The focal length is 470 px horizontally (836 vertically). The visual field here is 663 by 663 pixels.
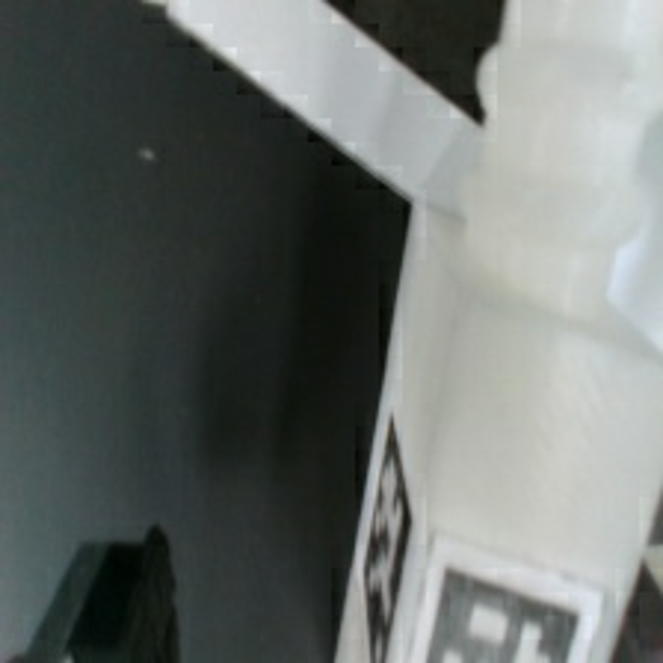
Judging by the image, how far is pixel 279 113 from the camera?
0.079 metres

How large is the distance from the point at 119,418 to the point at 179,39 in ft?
0.135

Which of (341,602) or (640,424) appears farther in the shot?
(341,602)

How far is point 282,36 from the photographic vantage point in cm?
7.7

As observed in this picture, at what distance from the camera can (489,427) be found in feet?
0.199

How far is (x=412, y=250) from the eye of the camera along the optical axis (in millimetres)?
81

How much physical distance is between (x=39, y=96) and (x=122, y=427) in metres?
0.035

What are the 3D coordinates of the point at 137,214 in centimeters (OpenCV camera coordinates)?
(-3.5, -1.1, 8.1)

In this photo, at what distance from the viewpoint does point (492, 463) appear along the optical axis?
0.061 m

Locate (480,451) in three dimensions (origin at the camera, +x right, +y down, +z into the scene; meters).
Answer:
(0.019, 0.009, 0.061)

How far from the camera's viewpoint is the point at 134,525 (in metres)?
0.093

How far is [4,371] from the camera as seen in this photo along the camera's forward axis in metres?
0.086

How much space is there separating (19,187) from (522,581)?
0.285 feet

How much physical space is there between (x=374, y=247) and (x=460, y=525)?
3.4cm

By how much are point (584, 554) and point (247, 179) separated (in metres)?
0.061

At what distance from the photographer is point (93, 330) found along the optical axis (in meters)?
0.085

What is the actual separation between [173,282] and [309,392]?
0.027 m

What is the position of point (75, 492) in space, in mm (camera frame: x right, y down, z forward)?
(-51, 18, 91)

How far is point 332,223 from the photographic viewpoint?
0.083 metres

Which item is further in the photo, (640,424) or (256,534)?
(256,534)
